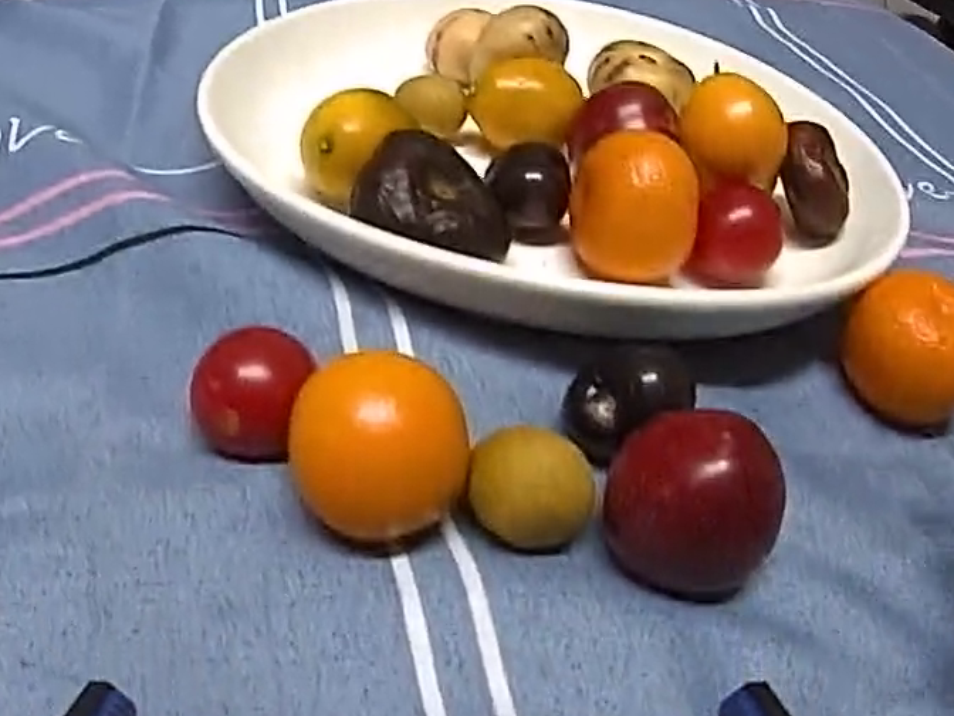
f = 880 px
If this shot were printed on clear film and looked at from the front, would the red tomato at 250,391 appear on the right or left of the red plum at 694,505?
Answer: left
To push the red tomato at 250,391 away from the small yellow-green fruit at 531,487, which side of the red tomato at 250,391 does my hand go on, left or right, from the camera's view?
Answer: right
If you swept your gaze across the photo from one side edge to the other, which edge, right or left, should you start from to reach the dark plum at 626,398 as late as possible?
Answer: left
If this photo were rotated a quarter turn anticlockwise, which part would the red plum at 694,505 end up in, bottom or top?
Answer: top
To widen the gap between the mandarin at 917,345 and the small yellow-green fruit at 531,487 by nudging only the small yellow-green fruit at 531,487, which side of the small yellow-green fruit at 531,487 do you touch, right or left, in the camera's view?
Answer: right
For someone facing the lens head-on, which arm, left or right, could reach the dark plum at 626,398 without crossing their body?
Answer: left
